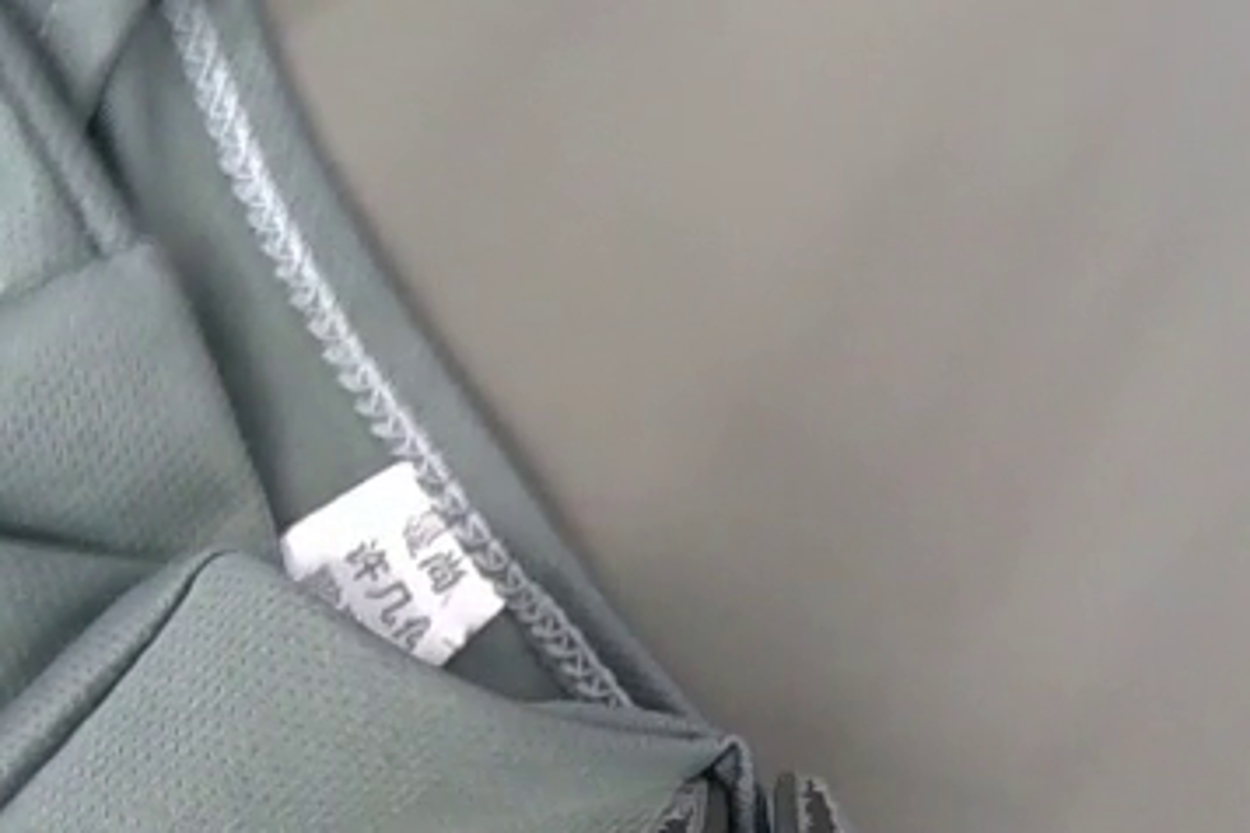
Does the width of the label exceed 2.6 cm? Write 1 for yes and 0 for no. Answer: 0
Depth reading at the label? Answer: The distance between the lens and the label is 15.7 cm.
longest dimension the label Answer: In real life, the label is about 2.2 cm long.
